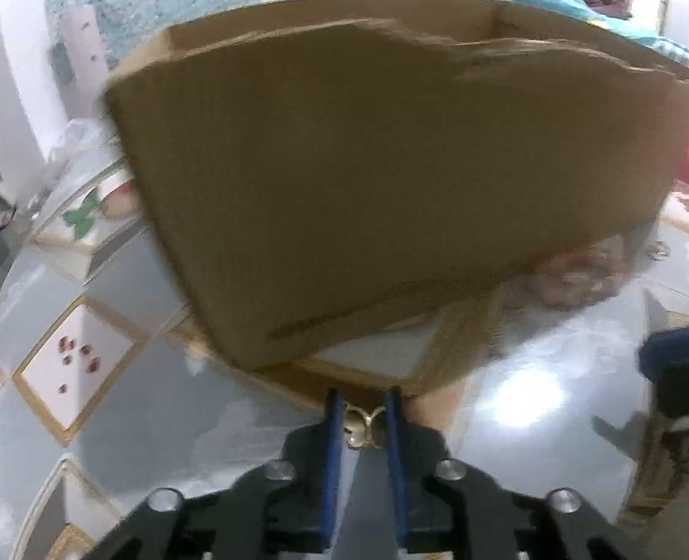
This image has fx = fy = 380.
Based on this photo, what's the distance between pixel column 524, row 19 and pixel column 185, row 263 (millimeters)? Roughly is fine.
343
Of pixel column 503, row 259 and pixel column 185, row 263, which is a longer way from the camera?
pixel column 503, row 259
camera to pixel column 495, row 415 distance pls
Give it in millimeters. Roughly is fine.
122
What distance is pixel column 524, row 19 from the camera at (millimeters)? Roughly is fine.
249
